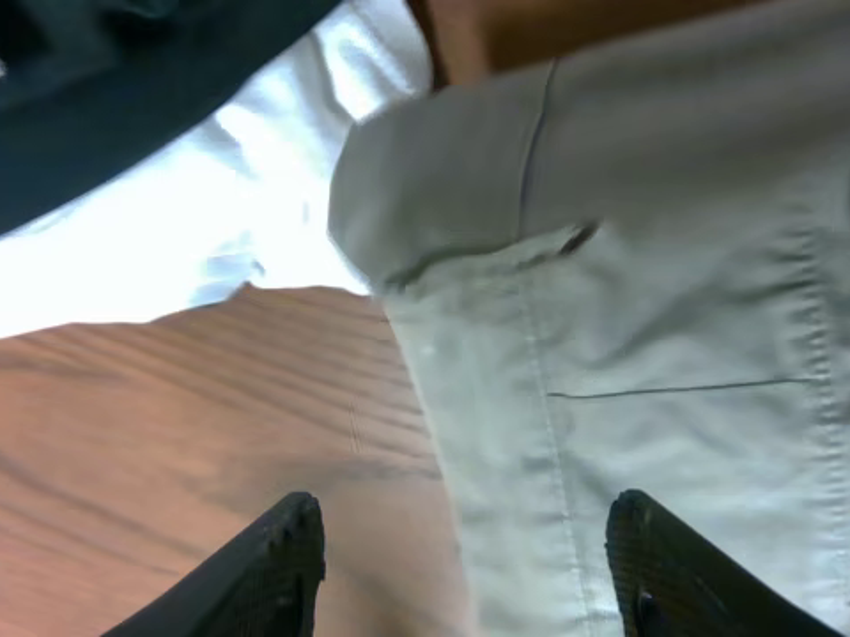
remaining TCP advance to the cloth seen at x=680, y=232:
7.5 centimeters
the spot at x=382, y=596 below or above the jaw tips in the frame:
below
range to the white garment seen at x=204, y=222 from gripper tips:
9.9 centimeters
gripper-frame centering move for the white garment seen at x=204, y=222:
6.5 centimeters to the left; 3.1 centimeters up
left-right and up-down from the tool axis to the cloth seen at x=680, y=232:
5.7 centimeters to the right; 2.6 centimeters up
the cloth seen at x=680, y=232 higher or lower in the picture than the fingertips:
higher
